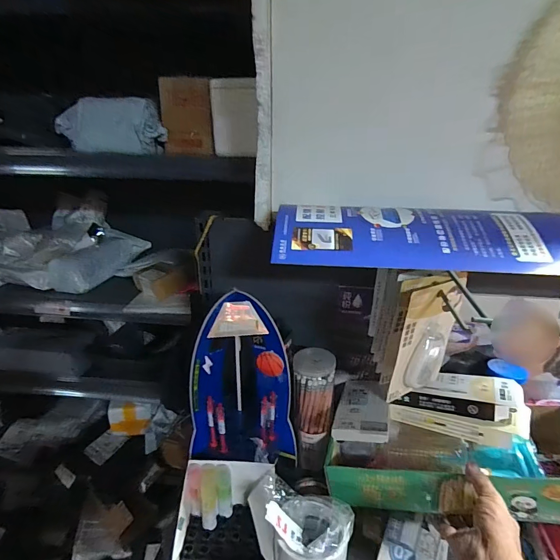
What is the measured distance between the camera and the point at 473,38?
473 millimetres

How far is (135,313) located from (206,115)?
0.436 metres

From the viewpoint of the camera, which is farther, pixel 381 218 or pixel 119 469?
pixel 119 469

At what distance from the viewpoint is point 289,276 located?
631 millimetres

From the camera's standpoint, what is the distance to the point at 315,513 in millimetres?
478

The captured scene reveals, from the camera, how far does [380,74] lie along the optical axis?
1.677ft

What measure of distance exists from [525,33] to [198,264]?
54.6 cm

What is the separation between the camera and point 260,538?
0.474 metres

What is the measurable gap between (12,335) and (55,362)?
7.31 inches

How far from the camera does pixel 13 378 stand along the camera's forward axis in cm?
129.6

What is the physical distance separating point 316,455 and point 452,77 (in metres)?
0.603

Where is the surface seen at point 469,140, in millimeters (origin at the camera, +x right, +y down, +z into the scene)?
(271, -198, 528)

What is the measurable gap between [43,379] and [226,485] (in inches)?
45.02

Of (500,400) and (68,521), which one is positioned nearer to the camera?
(500,400)

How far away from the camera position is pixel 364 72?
0.512m

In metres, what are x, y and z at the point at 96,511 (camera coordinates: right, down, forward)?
(-0.664, 0.839, 1.271)

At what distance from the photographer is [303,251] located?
42.9 centimetres

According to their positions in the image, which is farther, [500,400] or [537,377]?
[537,377]

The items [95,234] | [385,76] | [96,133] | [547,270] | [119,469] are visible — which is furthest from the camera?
[119,469]

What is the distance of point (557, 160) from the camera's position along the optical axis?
493mm

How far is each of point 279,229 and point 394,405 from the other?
1.102 ft

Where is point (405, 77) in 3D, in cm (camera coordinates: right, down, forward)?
(17.2, -27.5, 50.9)

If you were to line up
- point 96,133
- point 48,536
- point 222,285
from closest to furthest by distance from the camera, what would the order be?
point 222,285, point 96,133, point 48,536
